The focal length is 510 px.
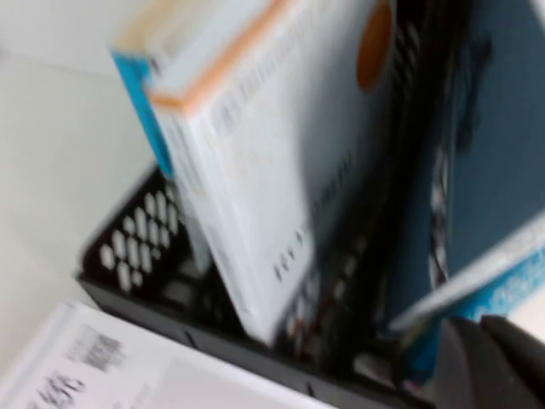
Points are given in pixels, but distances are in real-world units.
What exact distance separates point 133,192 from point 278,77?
7.85 inches

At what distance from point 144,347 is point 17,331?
0.139m

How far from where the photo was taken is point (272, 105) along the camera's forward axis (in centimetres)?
20.5

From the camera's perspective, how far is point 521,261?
0.696 ft

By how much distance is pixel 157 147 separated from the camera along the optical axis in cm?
29.5

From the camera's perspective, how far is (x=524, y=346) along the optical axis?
0.323 ft

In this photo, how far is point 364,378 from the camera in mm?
359

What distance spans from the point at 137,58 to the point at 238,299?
0.123 m

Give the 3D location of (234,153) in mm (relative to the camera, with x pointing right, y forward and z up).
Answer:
(-13, 192, 23)

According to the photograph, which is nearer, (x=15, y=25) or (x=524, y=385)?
(x=524, y=385)

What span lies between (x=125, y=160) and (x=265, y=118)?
13.85 inches

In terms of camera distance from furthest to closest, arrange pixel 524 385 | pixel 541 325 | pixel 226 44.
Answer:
pixel 541 325, pixel 226 44, pixel 524 385

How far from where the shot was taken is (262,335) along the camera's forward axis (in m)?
0.290

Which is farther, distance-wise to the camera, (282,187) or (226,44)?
(282,187)

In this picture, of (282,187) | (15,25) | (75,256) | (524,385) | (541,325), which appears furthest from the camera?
(15,25)

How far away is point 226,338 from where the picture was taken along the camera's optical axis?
0.297 meters

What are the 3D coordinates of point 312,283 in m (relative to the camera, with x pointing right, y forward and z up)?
(0.027, 0.336, -0.044)

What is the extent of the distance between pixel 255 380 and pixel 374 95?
0.191 meters

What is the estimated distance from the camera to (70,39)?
0.585m

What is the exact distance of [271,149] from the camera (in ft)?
0.716

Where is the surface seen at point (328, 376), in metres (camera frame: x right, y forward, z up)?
(0.031, 0.278, -0.086)

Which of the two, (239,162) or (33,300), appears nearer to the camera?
(239,162)

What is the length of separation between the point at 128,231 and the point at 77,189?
0.164 metres
